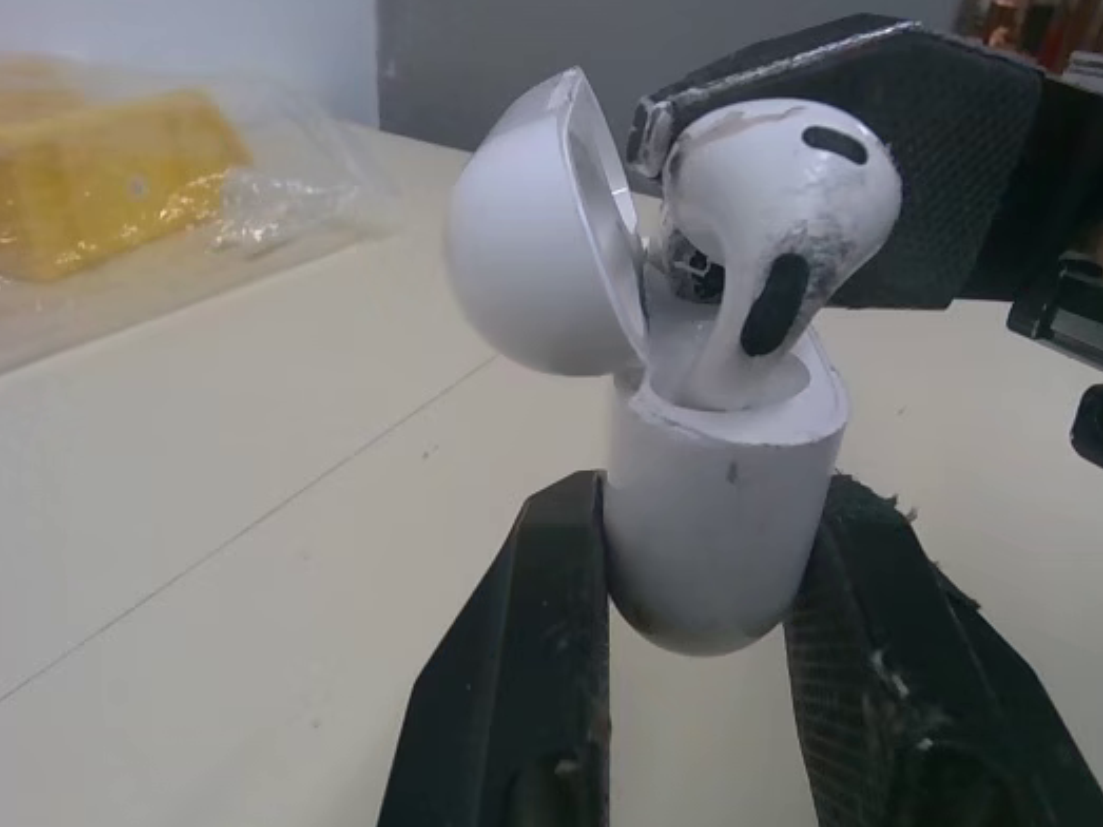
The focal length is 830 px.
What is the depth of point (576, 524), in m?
0.08
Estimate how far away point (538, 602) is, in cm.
6.7
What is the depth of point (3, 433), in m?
0.31
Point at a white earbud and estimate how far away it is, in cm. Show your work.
Pixel: (781, 188)
Opposite edges: (780, 99), (785, 352)
Apparent span = sqrt((785 - 780)**2 + (352 - 99)**2) = 253 px
True span ~ 2.0 cm
Depth = focal length * true span / apparent span = 830 * 2.0 / 253 = 6.6 cm
